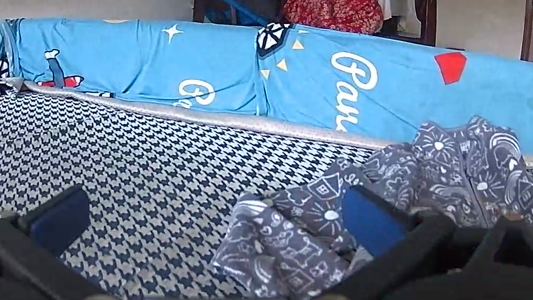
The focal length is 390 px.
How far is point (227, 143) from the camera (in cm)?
62.5
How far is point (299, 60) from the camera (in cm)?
67.3
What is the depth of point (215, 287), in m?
0.33
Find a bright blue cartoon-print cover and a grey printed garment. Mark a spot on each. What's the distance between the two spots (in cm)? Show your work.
Bright blue cartoon-print cover: pixel (187, 65), depth ≈ 75.9 cm
Grey printed garment: pixel (469, 173), depth ≈ 47.5 cm
Gap across the image ≈ 46.0 cm
Depth gap = 75.9 − 47.5 = 28.4 cm
Straight-line distance = √(gap across the image² + depth gap²) = √(46.0² + 28.4²) = 54.1 cm
